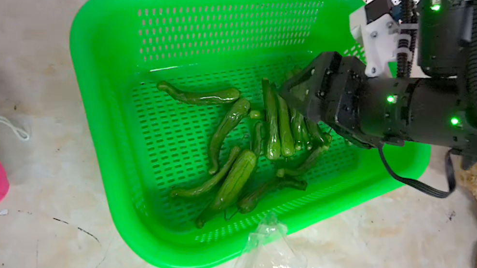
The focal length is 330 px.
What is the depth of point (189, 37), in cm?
39.4
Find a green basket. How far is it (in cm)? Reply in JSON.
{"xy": [206, 36], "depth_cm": 40.4}
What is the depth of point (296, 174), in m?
0.429
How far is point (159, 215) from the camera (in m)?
0.354
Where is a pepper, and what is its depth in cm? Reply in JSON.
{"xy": [229, 95], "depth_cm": 41.6}
